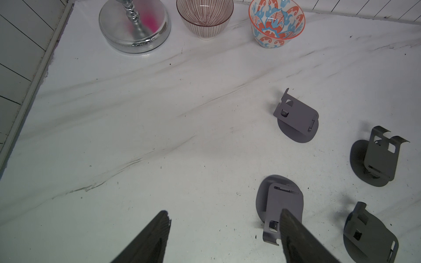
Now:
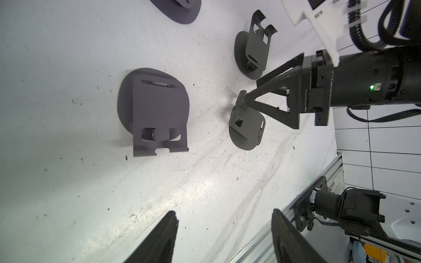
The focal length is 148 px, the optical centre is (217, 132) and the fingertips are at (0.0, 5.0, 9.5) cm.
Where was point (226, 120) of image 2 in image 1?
[340, 226]
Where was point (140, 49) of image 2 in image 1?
[273, 162]
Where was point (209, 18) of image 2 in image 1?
[325, 135]
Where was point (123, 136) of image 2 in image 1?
[256, 220]
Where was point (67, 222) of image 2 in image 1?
out of view
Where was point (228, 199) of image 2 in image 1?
out of view
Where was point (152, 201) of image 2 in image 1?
out of view
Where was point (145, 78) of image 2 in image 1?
[276, 185]
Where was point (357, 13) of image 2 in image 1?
out of view
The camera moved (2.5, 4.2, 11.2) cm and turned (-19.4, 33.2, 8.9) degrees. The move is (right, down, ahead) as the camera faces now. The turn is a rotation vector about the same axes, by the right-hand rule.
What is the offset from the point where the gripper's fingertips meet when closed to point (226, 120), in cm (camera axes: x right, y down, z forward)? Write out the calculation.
In image 1: (340, 226)
Lens distortion: small, but non-square pixels can throw off triangulation
Estimated depth ~ 24.9 cm
Right of the camera = (x - centre x) * depth / focal length = (226 - 217) * 24.9 / 148 = 1.5 cm
Down from the camera = (y - centre y) * depth / focal length = (120 - 132) * 24.9 / 148 = -2.0 cm
Offset = (right, down, depth) - fingertips = (1.5, -2.0, 24.9) - (0.0, 5.0, 9.5) = (1.5, -7.0, 15.4) cm
Between the fingers? no
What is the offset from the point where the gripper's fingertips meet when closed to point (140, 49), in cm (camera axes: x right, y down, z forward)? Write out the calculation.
In image 1: (273, 162)
Lens distortion: small, but non-square pixels can throw off triangulation
Estimated depth ~ 17.2 cm
Right of the camera ~ -9.0 cm
Down from the camera ~ -9.1 cm
Offset = (right, down, depth) - fingertips = (-9.0, -9.1, 17.2) - (0.0, 5.0, 9.5) = (-9.0, -14.1, 7.7) cm
Between the fingers? no
